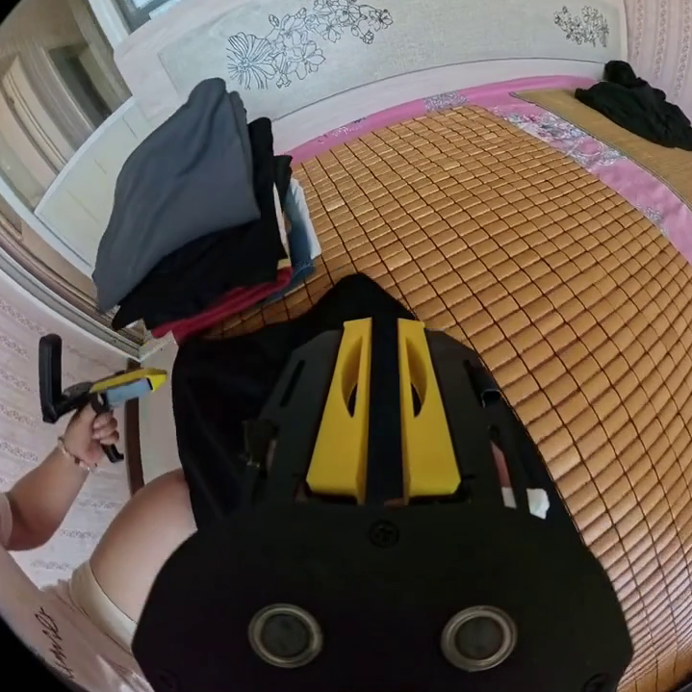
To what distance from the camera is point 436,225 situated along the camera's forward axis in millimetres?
319

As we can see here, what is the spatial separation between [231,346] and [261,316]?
0.175 ft

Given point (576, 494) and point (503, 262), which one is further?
point (503, 262)

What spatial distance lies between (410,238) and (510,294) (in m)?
0.145

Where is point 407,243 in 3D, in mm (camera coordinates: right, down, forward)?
(76, -130, 320)

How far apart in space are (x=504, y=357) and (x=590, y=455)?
5.07 inches

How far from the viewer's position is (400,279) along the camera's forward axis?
30.0 cm

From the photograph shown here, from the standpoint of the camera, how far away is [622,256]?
219 mm

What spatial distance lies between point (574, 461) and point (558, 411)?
50mm

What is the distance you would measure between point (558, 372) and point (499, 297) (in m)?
0.102

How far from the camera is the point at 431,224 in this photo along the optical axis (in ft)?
1.062

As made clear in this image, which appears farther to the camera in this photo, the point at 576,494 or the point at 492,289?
the point at 492,289

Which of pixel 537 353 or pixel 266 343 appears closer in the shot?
pixel 537 353

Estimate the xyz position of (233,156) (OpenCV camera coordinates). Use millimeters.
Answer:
(-147, -224, 269)

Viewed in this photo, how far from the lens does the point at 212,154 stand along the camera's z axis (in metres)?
0.259

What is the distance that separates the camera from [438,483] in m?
0.059

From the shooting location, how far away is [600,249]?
0.768ft

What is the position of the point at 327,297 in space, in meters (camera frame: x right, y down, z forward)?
(-0.022, -0.055, 0.309)

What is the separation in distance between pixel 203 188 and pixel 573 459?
477 mm

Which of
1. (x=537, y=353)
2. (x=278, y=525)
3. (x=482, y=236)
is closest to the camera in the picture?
(x=278, y=525)

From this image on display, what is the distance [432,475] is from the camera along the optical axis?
0.061m

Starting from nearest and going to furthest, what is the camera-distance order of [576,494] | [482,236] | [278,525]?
[278,525] → [576,494] → [482,236]

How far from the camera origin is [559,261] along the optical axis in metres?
0.248
